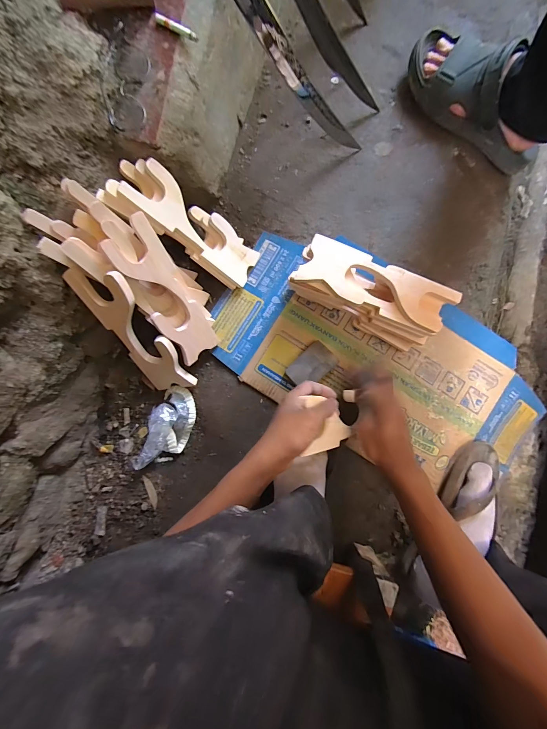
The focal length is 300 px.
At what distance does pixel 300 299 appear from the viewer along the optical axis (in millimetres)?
532

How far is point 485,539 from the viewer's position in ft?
1.496

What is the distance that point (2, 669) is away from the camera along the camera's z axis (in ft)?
0.213

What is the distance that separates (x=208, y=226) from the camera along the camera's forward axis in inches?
19.73

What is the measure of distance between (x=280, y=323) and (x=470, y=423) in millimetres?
376

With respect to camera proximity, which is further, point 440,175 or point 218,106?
point 440,175

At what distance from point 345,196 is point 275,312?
0.247 m

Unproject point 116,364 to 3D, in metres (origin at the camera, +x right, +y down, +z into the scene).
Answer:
(-0.283, 0.000, 0.541)

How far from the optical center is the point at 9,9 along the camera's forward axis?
0.355m

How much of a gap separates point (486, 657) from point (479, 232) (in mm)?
608

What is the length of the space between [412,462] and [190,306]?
0.381m

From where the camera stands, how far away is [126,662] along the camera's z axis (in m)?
0.079

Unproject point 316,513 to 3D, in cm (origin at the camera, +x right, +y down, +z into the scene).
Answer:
(4.7, 16.3, 32.7)

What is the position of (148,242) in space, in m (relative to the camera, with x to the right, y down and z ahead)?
(-0.171, -0.167, 0.411)

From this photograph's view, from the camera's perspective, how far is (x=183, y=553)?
14.0 cm

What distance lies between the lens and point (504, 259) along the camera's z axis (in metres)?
0.723

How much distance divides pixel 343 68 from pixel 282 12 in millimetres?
243

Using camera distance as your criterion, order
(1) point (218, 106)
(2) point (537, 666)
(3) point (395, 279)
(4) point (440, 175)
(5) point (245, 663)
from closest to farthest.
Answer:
(5) point (245, 663) → (2) point (537, 666) → (3) point (395, 279) → (1) point (218, 106) → (4) point (440, 175)

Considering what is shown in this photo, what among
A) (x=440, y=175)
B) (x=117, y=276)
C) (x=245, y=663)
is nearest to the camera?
(x=245, y=663)

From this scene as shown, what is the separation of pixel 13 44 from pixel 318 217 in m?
0.452

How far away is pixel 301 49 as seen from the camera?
1.832 feet

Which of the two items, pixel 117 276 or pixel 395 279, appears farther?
pixel 395 279

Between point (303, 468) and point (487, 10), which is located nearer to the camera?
point (303, 468)
